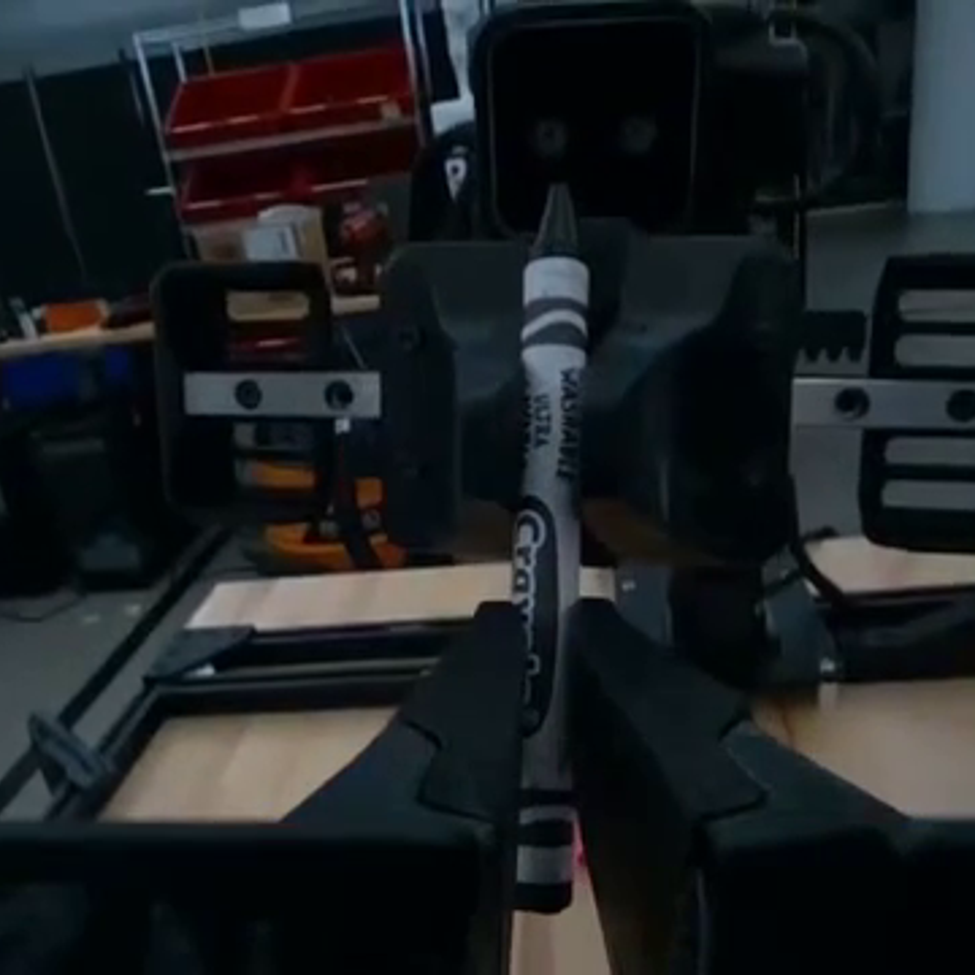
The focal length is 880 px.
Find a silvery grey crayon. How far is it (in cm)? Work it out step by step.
Location: (556, 274)
Edges: (537, 911), (557, 188)
Apparent size = √((557 − 537)² + (911 − 188)²) = 723 px
Physical size ≈ 9.3 cm
Distance from the camera = focal length × physical size ÷ apparent size = 880 × 9.3 ÷ 723 = 11.3 cm
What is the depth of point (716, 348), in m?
0.153
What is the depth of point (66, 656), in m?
2.384
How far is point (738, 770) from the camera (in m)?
0.065
